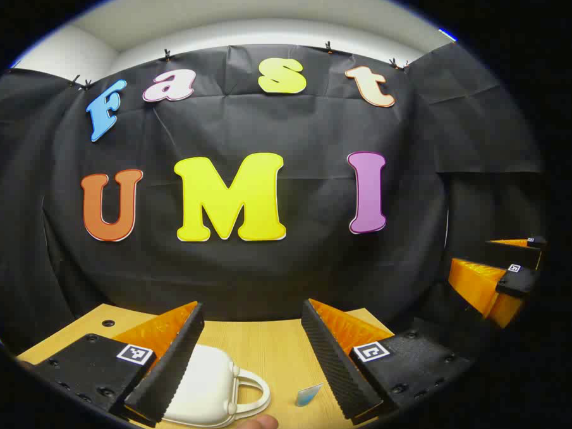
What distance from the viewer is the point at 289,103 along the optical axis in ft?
1.956

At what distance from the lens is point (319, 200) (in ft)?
1.960

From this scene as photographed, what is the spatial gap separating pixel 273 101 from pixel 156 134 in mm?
426

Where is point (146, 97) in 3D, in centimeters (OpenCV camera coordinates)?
(-51.2, -52.8, 50.4)

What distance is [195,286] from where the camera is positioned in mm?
537

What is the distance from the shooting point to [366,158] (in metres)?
0.612

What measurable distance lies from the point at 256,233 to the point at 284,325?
34.9 cm

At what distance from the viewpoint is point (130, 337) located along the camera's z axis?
57 millimetres

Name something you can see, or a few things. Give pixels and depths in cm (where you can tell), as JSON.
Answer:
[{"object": "wooden table", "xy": [276, 348], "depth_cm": 42.9}, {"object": "handle", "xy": [254, 392]}]

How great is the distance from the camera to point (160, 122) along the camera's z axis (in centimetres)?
52.8

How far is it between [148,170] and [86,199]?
1.046ft

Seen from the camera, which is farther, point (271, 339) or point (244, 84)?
point (244, 84)

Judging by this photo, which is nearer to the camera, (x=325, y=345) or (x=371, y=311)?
(x=325, y=345)

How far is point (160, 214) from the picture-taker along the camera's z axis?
526mm

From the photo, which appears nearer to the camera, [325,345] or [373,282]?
[325,345]

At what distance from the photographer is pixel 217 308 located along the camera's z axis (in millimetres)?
549

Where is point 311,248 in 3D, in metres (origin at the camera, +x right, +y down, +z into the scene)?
(0.078, 0.116, 0.594)

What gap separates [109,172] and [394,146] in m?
1.032
